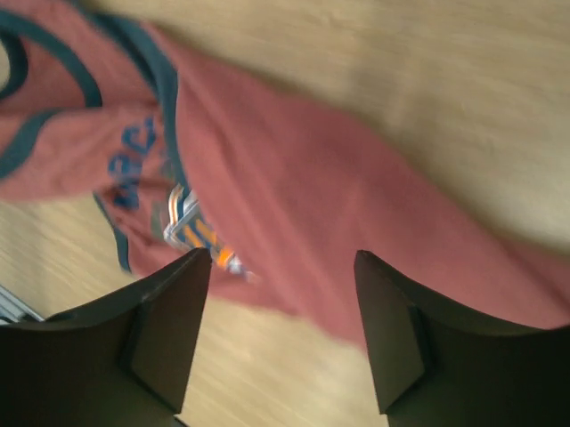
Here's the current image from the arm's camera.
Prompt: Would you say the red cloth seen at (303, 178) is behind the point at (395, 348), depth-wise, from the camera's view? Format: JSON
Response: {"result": true}

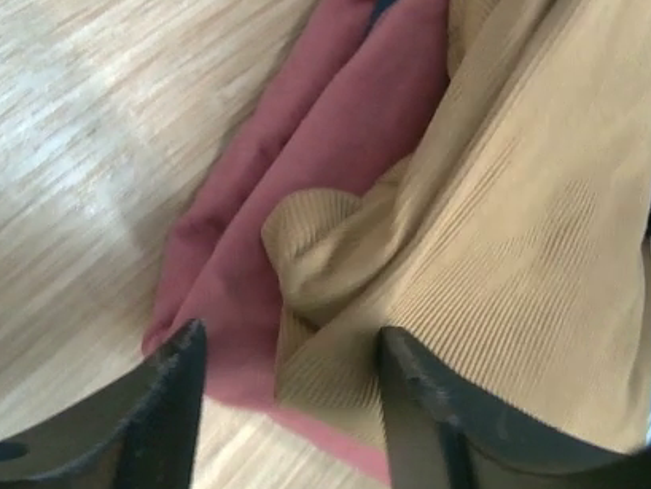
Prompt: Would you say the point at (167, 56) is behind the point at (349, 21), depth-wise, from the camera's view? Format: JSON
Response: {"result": false}

